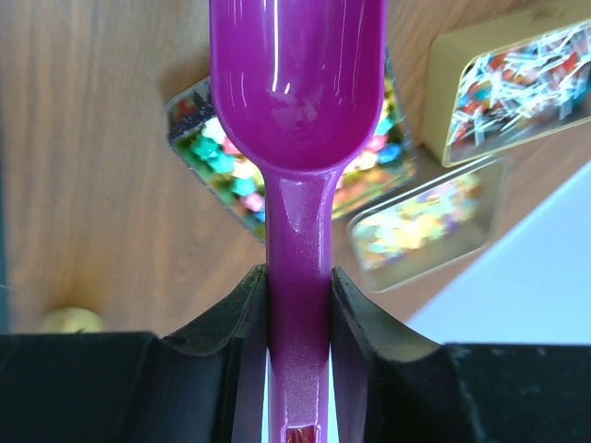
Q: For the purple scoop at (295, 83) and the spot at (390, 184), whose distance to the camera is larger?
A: spot at (390, 184)
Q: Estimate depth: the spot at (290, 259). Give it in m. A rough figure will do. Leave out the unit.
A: 0.12
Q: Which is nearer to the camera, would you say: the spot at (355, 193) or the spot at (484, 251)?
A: spot at (355, 193)
